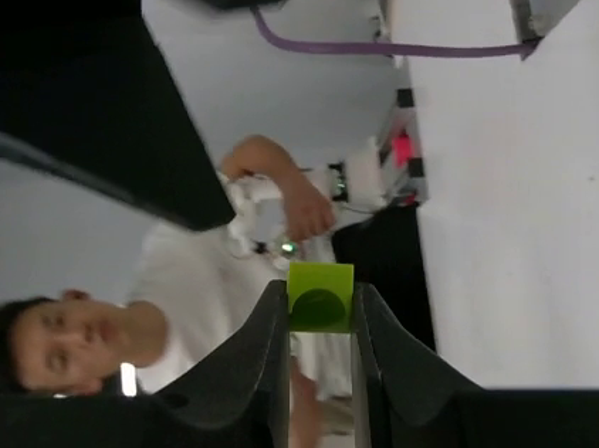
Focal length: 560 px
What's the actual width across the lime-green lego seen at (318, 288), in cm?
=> Just about 1.5 cm.
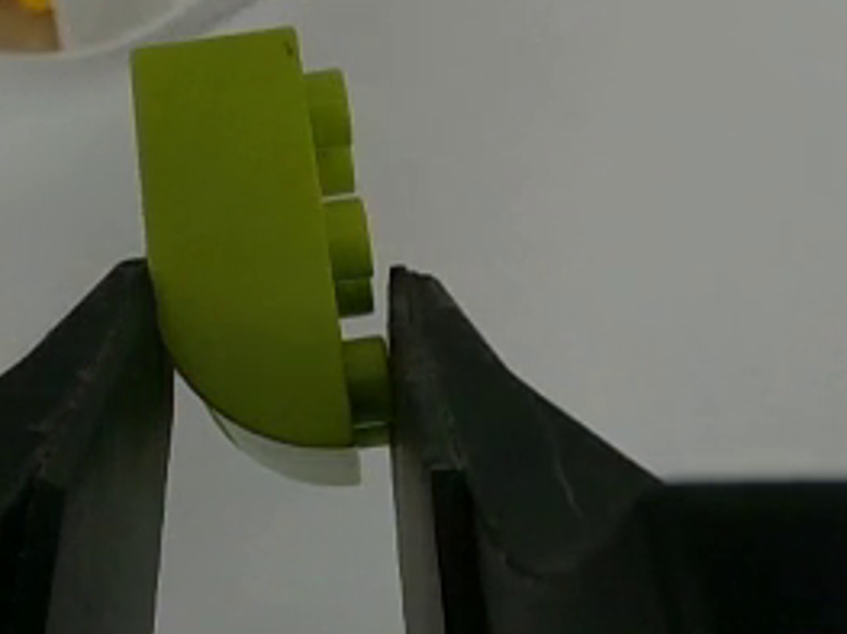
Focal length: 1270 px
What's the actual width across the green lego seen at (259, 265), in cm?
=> Just about 2.4 cm.
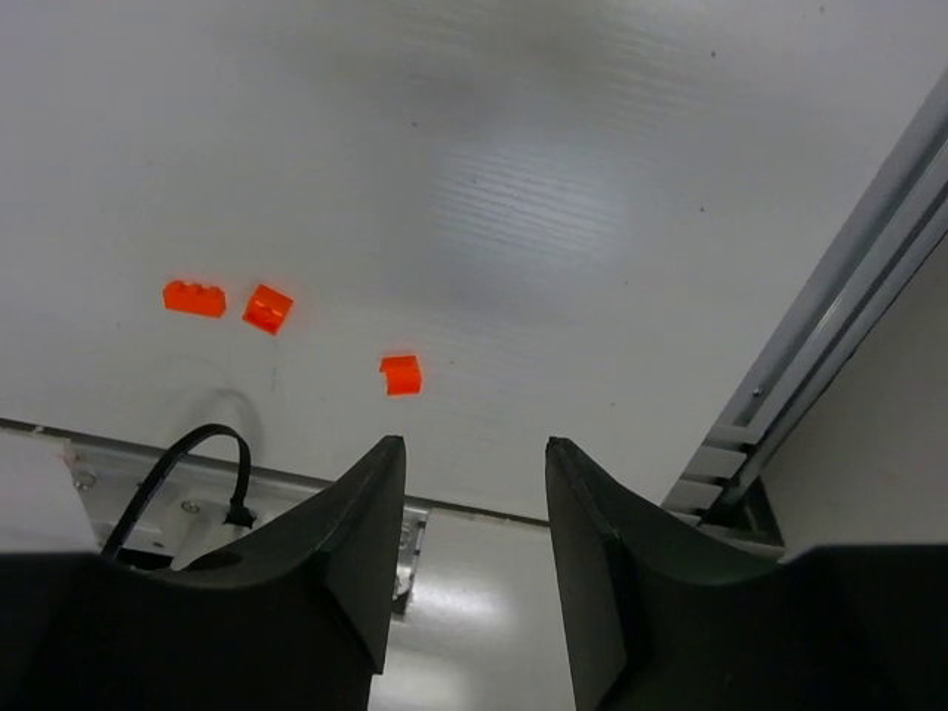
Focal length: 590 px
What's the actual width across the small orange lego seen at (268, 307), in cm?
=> Just about 1.6 cm.
